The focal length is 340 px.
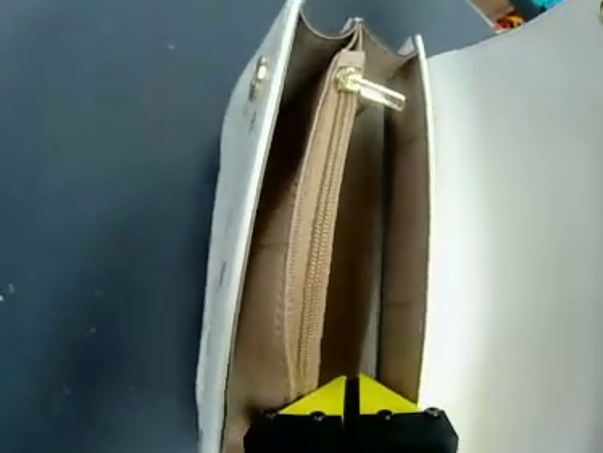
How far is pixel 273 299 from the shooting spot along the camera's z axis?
0.09m

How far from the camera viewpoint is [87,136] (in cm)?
17.5

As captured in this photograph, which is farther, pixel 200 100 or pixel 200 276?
pixel 200 100

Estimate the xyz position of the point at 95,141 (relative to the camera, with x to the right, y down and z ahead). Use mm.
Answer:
(-127, -53, 177)

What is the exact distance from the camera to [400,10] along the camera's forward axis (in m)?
0.35

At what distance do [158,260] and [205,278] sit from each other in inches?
1.17

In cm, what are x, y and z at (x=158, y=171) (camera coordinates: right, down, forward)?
(-8.7, -3.4, 19.3)

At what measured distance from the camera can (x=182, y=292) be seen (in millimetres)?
186

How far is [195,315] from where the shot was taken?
0.19m

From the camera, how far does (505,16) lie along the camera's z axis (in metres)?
2.26

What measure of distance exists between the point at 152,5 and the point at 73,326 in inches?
8.96

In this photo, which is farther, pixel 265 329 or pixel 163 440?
pixel 163 440

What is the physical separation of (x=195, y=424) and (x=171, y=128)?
18.0cm

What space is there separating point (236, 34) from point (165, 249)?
0.17 meters

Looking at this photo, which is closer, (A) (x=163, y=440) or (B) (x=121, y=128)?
(A) (x=163, y=440)

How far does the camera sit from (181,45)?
0.21 meters

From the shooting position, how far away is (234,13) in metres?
0.24
